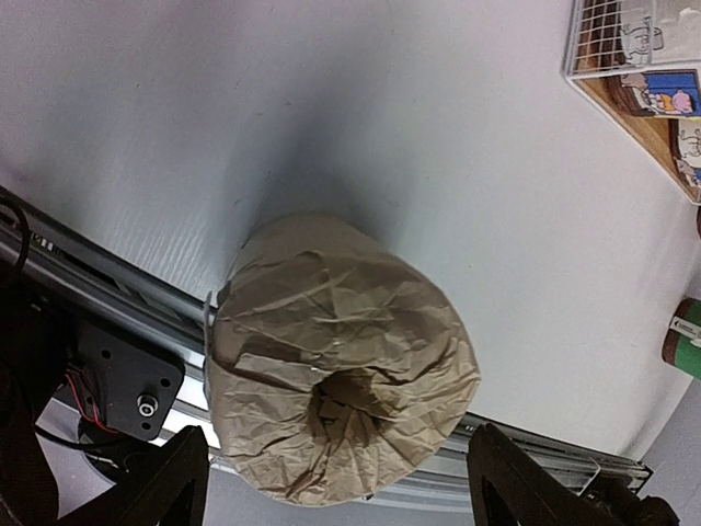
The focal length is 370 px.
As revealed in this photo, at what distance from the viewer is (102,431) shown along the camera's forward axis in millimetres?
207

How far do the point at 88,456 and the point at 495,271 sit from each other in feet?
1.115

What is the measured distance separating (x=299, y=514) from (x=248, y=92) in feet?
1.069

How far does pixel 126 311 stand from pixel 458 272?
0.220 meters

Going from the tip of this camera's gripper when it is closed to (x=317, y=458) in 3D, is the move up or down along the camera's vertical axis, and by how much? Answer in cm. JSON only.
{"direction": "down", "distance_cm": 2.3}

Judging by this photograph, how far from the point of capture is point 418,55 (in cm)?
21.0

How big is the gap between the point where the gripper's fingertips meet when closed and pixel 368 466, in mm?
54

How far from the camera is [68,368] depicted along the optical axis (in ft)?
0.594

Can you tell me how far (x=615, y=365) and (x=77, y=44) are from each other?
587 millimetres

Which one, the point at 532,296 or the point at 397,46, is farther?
the point at 532,296

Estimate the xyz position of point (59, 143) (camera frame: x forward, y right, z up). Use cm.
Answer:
(17.0, -16.5, 6.7)

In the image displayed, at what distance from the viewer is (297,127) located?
0.205 m

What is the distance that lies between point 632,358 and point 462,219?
354mm

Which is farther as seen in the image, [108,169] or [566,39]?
[566,39]

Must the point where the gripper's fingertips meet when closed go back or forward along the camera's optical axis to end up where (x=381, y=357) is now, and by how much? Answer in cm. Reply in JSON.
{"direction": "forward", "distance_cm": 2.8}

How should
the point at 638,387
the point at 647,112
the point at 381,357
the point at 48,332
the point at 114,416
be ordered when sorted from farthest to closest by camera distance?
the point at 638,387 > the point at 647,112 > the point at 114,416 > the point at 48,332 > the point at 381,357

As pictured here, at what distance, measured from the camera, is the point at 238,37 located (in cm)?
18.2

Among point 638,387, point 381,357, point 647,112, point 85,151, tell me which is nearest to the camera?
point 381,357

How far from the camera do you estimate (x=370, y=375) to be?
131 millimetres

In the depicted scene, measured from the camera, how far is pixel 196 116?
18.9cm

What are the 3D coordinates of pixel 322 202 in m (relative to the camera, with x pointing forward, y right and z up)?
(0.220, -0.010, 0.032)

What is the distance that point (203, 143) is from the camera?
0.194 m

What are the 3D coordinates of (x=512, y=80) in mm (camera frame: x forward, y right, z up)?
(230, 124, 127)

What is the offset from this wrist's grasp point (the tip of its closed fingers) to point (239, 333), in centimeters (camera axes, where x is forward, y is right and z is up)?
(2.0, -3.1, 2.9)

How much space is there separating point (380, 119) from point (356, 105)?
1.7cm

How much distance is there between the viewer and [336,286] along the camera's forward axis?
11.6 cm

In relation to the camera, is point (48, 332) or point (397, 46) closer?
point (48, 332)
